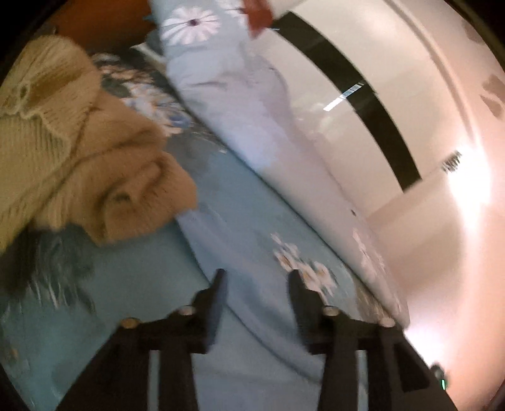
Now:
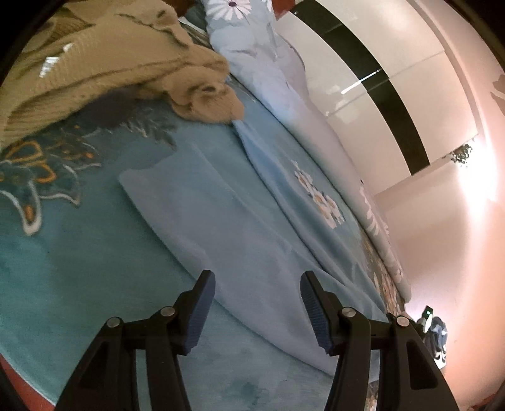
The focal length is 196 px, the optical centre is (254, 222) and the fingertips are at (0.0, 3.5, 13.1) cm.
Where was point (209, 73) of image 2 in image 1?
[125, 161]
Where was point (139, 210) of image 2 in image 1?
out of view
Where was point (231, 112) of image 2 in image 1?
[173, 204]
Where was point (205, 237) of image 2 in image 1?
out of view
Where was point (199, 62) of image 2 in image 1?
[104, 147]
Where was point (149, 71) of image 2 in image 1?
[21, 213]
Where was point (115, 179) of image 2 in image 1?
out of view
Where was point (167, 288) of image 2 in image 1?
out of view
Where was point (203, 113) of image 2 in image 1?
[124, 232]
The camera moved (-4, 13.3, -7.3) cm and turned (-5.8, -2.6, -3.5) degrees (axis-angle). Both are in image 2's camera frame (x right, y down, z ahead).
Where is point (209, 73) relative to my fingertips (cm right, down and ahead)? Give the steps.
In image 1: (125, 161)
Lens distortion: too large to triangulate
Estimated depth ≈ 20.7 cm
Right of the camera ≈ -6.2 cm
Down from the camera ≈ -20.5 cm
Offset = (right, down, depth) − fingertips = (-6.2, -20.5, 20.7) − (0.0, 3.5, 13.1) = (-6.2, -24.0, 7.6) cm
If I closed now, would that point be between the fingertips? no
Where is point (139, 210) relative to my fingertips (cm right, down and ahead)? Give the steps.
In image 1: out of view, so can't triangulate
Estimated depth ≈ 13.4 cm
Right of the camera ≈ -9.0 cm
Down from the camera ≈ -0.9 cm
Offset = (right, down, depth) − fingertips = (-9.0, -0.9, 13.4) − (0.0, 3.5, 13.1) = (-9.0, -4.4, 0.3) cm
If I closed now, would that point be between the fingertips? no
